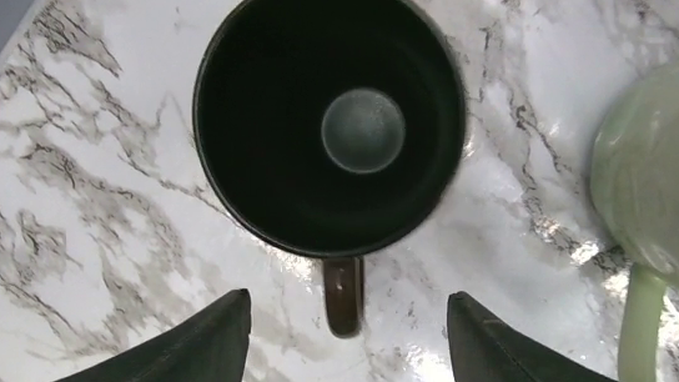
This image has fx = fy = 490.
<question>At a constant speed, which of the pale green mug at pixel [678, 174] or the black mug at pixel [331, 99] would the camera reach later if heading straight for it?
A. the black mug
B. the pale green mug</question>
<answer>A</answer>
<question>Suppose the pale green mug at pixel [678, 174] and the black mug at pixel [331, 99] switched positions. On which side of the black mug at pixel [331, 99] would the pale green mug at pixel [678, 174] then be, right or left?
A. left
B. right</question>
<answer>A</answer>
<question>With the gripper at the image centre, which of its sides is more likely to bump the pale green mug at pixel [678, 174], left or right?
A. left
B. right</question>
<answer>B</answer>
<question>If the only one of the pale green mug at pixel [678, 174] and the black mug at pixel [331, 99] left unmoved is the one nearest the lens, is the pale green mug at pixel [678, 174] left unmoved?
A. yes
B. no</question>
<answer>A</answer>
